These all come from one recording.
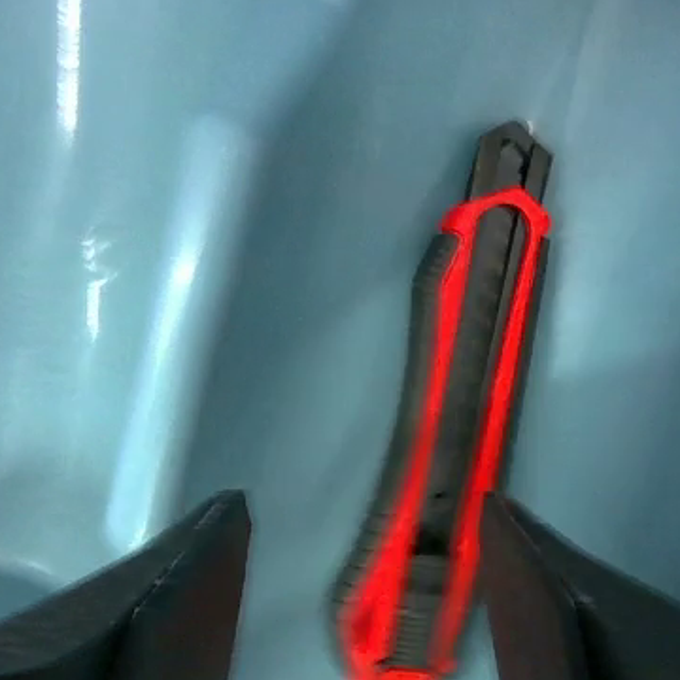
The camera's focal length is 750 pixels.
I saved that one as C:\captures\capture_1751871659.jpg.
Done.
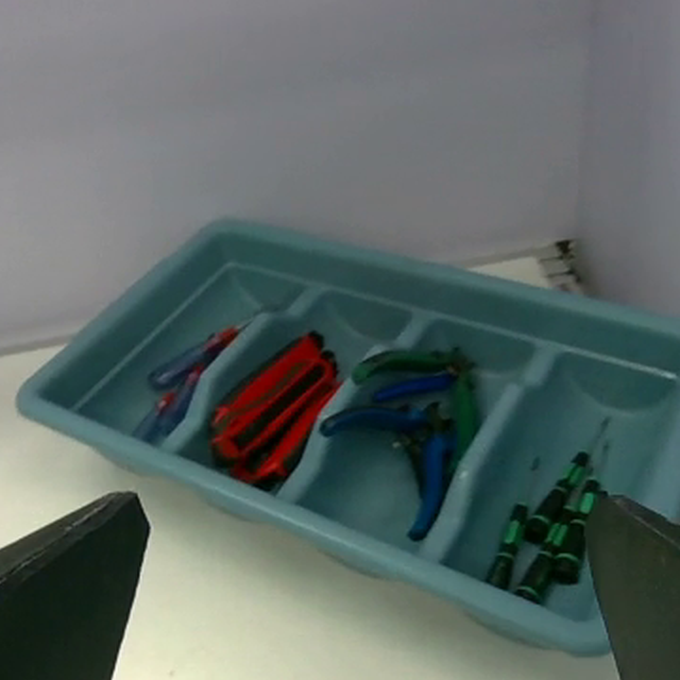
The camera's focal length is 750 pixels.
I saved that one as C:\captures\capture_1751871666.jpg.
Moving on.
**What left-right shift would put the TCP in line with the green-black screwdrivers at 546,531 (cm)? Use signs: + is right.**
13.1

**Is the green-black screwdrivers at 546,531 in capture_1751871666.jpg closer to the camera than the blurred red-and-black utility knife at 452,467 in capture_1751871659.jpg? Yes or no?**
No

